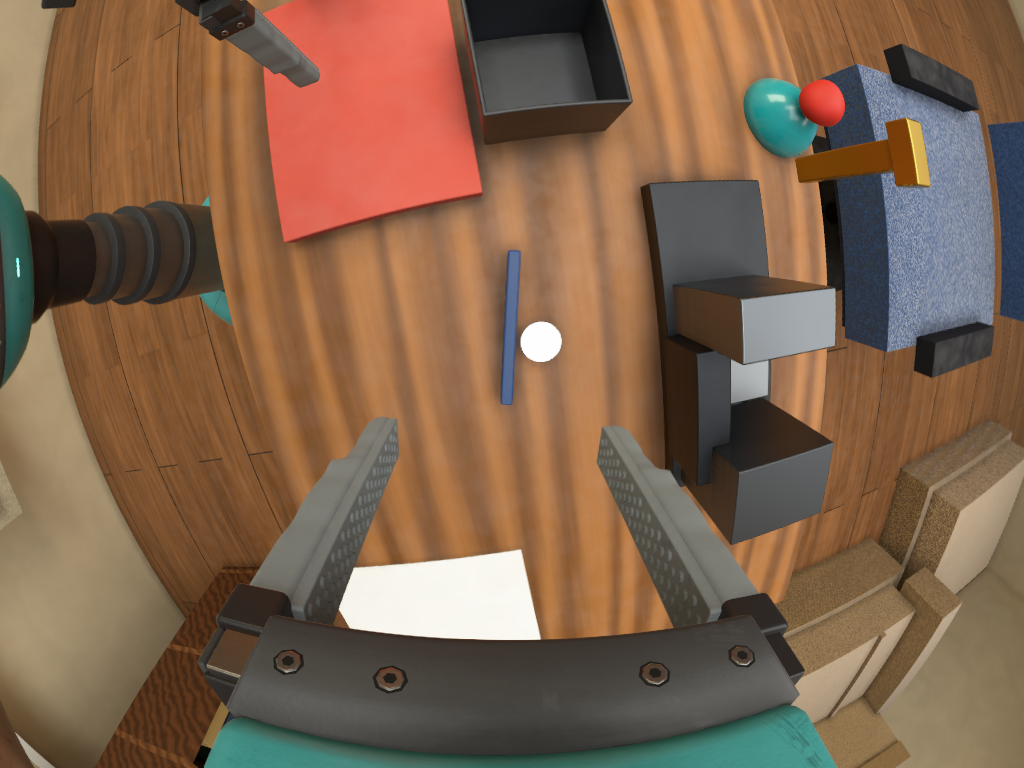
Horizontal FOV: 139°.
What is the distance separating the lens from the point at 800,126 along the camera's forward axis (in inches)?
12.37

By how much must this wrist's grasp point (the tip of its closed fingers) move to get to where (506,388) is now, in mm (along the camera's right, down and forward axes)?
(0, -19, 245)

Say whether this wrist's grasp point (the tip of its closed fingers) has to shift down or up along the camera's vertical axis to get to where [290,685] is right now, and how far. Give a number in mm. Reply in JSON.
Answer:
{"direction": "down", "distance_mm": 18}

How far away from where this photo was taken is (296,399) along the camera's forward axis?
42.6cm

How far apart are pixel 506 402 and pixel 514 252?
14.5 cm

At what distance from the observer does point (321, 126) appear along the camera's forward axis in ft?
1.06

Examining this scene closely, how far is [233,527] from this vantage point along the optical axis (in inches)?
53.30

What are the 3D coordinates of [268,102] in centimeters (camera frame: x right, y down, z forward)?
(-24.5, -28.3, 31.0)

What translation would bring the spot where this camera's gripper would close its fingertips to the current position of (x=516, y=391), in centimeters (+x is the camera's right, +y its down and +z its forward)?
(1.0, -1.5, 26.8)

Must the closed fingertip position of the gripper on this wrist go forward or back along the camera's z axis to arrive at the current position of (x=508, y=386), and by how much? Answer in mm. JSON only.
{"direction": "forward", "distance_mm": 245}

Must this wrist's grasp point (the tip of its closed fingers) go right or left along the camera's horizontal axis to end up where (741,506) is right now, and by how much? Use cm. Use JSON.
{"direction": "right", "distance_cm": 20.1}

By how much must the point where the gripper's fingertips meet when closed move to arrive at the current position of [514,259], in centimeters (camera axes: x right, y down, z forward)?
(0.7, -13.7, 20.9)

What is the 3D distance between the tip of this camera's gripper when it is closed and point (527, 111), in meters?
0.26

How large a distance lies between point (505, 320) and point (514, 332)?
0.56 inches

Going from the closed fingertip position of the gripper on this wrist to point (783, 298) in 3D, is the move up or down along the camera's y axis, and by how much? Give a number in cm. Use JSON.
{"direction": "up", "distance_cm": 8.6}

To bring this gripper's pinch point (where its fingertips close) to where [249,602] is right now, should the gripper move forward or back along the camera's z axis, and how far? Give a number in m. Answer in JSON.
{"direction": "back", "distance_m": 0.105}

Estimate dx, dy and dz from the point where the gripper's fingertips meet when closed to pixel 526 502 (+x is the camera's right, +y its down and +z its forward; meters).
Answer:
(0.022, 0.113, 0.308)

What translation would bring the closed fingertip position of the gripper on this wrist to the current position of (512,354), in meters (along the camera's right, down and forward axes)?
(0.005, -0.051, 0.235)

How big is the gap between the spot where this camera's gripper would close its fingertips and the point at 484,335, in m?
0.26
